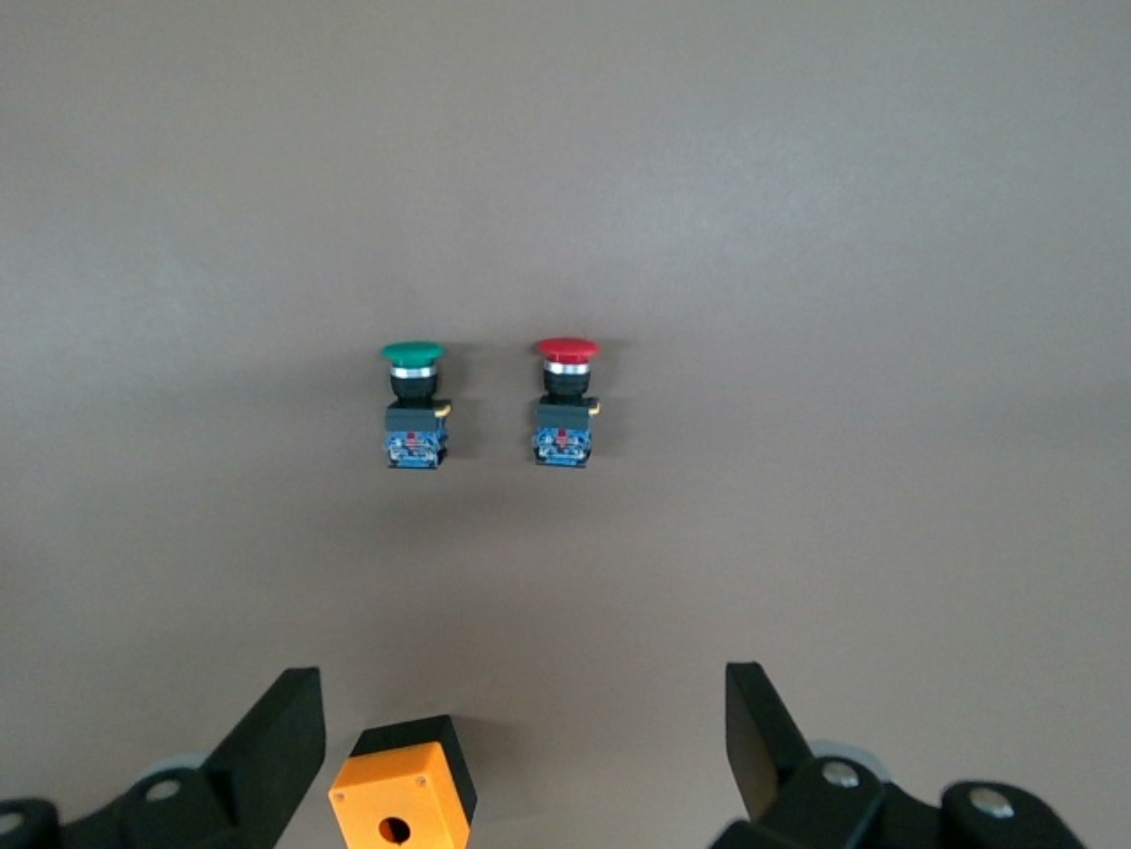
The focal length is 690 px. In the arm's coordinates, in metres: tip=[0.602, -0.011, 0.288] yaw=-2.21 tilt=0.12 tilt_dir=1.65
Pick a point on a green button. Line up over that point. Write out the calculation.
Green button: at (412, 405)
Spot straight below the gripper: (586, 438)
Offset right in the image ≈ -0.112 m
Offset up in the image ≈ 0.019 m
Image right, in the arm's axes = (cos(yaw), sin(yaw)) = (cos(-2.21), sin(-2.21)) = (-0.597, -0.803)
Image up, in the arm's axes = (-sin(yaw), cos(yaw)) = (0.803, -0.597)
Move = offset right · image right + offset up · image up = -0.112 · (-0.597, -0.803) + 0.019 · (0.803, -0.597) = (0.082, 0.079) m
New position = tip + move = (0.602, -0.011) + (0.082, 0.079) = (0.684, 0.068) m
Length of the move = √(0.082² + 0.079²) = 0.114 m
Lined up before moving (within 0.02 m)? 0.114 ≥ 0.02, so no
